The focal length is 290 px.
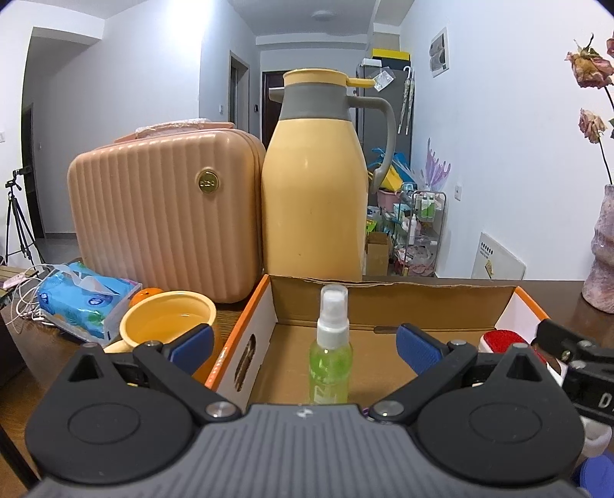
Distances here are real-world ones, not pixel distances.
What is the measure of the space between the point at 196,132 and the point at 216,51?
2896 mm

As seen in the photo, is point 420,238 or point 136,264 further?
point 420,238

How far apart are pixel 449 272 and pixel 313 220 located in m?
1.655

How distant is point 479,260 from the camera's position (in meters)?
1.265

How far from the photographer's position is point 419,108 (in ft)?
7.410

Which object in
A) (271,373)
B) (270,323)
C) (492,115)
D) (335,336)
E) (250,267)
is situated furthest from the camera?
(492,115)

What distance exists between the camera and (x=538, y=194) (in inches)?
31.86

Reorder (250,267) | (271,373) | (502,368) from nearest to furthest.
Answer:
(502,368)
(271,373)
(250,267)

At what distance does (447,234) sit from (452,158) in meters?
0.514

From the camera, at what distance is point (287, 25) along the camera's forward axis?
3.034m

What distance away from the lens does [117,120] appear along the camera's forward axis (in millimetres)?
2236

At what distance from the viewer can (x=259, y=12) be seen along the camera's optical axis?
258.3 cm

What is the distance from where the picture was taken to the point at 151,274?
1.182 feet

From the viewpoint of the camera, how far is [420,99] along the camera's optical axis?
2.194 metres

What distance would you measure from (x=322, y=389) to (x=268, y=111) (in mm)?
4660

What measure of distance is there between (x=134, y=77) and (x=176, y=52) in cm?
52.1

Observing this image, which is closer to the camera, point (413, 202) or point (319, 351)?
point (319, 351)

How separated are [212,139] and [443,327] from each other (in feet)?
1.190

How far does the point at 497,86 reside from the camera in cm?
97.3

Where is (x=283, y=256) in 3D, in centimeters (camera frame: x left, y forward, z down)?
(2.8, 35.0, 0.0)

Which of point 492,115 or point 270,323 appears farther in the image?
point 492,115

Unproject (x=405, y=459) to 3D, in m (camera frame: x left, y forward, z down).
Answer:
(-0.019, 0.042, 0.039)

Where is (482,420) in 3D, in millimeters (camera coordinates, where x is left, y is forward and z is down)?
(-40, 48, 37)
